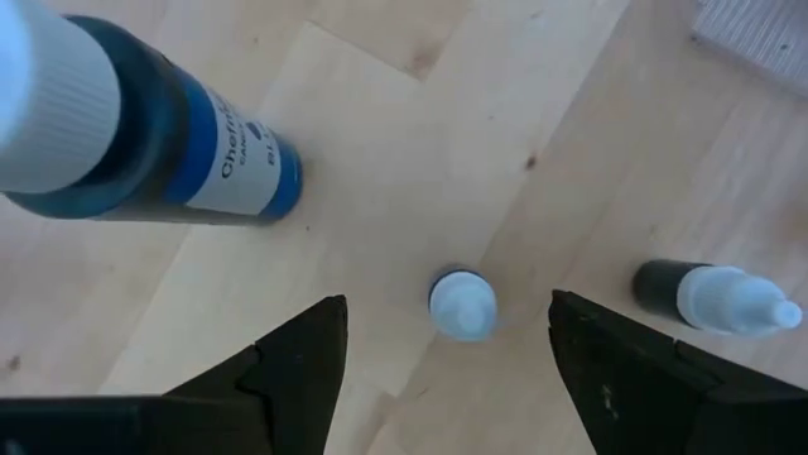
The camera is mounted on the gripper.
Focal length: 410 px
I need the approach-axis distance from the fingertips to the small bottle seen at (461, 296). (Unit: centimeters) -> The forward offset of the small bottle seen at (461, 296) from the gripper's fingertips along the tool axis is 0.8 cm.
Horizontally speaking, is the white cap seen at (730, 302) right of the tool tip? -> Yep
